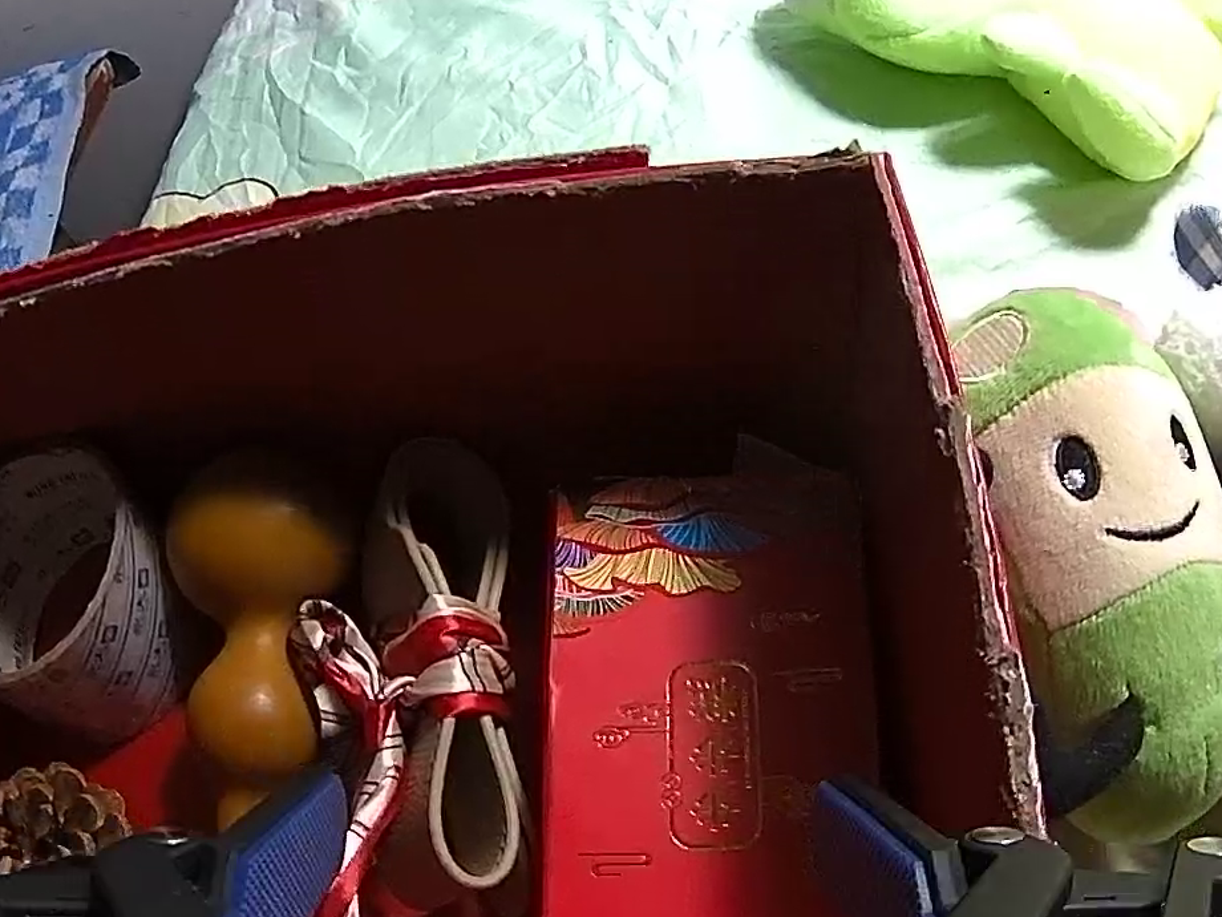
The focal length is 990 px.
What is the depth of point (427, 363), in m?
0.258
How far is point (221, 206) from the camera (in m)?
0.410
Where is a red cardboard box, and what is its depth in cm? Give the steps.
Position in the image: (708, 691)
Endpoints: (545, 722), (874, 724)
Span in pixels = √((874 - 545)² + (724 - 722)²) = 329 px
Actual span ≈ 8.0 cm
Distance from the camera = focal length · actual span / span in pixels = 990 · 8.0 / 329 = 24.1 cm
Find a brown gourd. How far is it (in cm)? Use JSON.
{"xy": [251, 541], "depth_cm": 26.8}
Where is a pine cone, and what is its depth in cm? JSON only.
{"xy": [44, 811], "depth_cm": 24.9}
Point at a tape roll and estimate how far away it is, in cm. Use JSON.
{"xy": [52, 512], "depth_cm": 31.0}
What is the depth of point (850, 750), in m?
0.227
